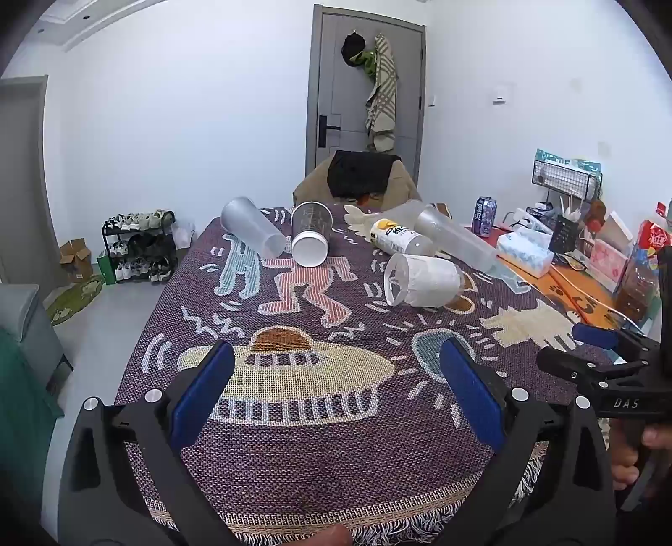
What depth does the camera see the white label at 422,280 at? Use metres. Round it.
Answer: 0.32 m
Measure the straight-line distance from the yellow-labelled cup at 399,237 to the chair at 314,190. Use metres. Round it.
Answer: 0.81 m
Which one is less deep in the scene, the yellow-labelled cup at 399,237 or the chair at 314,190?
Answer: the yellow-labelled cup
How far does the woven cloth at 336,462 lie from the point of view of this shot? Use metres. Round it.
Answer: 0.17 m
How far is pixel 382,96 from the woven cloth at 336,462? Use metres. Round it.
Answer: 1.88 m
